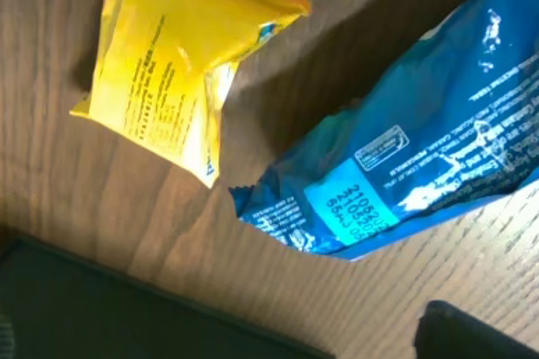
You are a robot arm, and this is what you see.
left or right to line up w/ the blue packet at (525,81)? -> Right.
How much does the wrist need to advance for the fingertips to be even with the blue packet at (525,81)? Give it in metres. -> Approx. 0.032 m.
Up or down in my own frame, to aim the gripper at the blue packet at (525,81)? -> Up.
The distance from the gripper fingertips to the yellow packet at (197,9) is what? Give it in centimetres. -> Approx. 8.5 cm.
